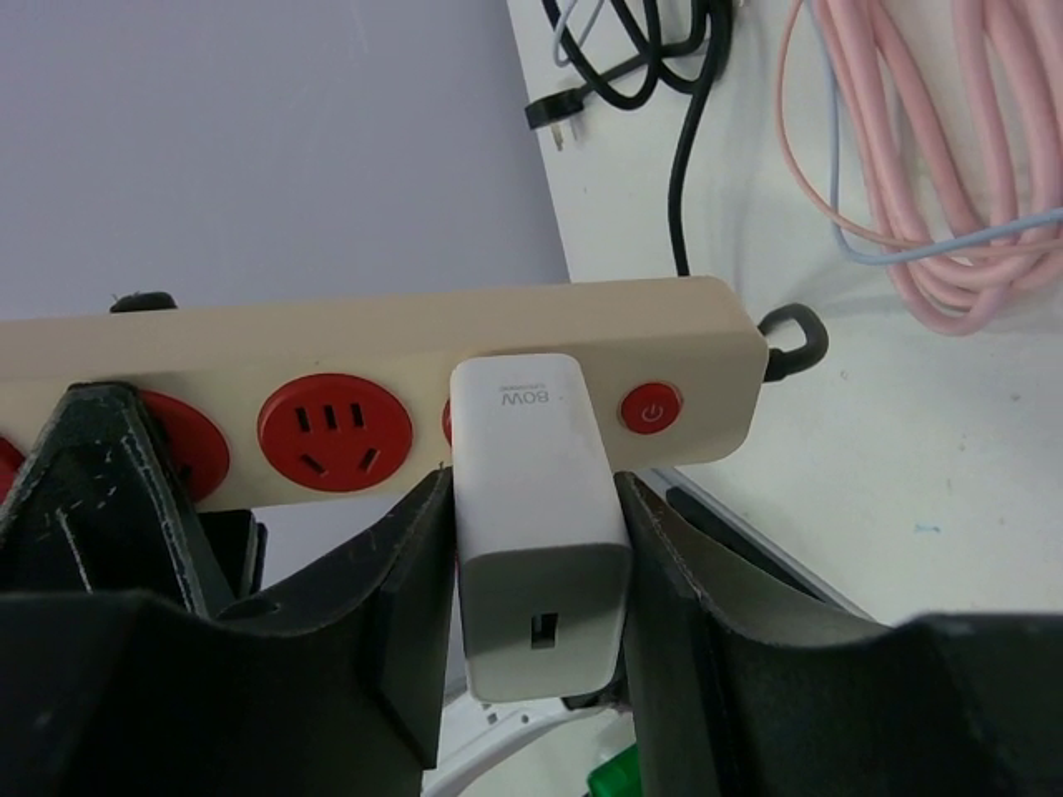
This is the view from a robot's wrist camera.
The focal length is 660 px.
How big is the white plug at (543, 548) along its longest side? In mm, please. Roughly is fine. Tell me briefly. About 76 mm, I think.
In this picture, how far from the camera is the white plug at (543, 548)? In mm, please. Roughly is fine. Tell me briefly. I'd say 114 mm.
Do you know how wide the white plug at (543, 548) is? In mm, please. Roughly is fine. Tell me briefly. Around 30 mm, I'd say.
